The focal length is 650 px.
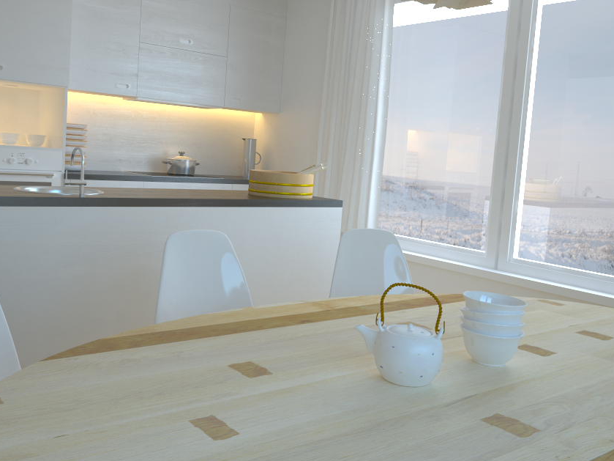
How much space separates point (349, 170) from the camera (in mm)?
5007

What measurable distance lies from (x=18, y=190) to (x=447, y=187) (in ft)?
9.31

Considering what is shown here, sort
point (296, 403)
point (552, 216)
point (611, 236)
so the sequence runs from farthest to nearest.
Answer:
point (552, 216) → point (611, 236) → point (296, 403)

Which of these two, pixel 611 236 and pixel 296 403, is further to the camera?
pixel 611 236

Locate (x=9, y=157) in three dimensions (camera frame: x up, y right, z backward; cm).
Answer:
(48, -198, -423)

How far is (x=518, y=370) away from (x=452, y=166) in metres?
3.09

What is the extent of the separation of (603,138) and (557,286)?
88cm

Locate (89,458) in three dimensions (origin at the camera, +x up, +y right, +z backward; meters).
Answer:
(-0.34, -0.33, -0.97)

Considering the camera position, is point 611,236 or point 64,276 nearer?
point 64,276

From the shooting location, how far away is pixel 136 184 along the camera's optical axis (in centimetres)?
482

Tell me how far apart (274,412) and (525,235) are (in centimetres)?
325

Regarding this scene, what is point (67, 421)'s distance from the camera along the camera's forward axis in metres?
1.09

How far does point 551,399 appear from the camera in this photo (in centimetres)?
139

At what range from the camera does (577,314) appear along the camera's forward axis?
2240 mm

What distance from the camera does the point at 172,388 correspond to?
4.18 ft

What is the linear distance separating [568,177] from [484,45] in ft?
3.49

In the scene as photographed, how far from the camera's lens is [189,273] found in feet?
7.58

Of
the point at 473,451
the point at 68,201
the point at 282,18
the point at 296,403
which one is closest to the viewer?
the point at 473,451

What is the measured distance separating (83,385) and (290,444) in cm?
45

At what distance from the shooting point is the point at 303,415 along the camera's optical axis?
120 centimetres

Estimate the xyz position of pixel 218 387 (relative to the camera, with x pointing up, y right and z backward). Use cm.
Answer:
(-31, -18, -130)

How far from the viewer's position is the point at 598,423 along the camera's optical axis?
1277mm

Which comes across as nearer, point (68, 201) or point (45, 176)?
point (68, 201)
